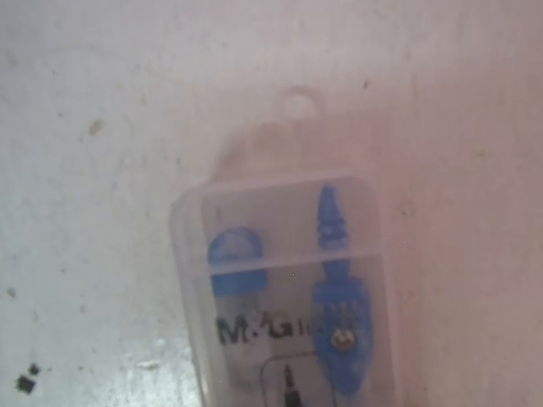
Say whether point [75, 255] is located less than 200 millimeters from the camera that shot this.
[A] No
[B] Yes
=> [B]
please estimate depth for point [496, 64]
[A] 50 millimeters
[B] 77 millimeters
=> [B]
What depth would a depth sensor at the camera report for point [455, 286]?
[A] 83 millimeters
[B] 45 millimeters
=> [A]
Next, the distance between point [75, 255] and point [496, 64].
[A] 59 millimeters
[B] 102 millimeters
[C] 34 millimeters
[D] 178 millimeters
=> [B]
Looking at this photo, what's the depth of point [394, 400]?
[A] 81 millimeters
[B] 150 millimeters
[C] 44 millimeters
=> [A]
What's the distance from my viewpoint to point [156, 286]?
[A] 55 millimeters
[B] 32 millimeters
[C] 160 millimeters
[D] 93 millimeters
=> [D]
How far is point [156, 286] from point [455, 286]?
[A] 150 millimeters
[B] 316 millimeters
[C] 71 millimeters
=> [C]
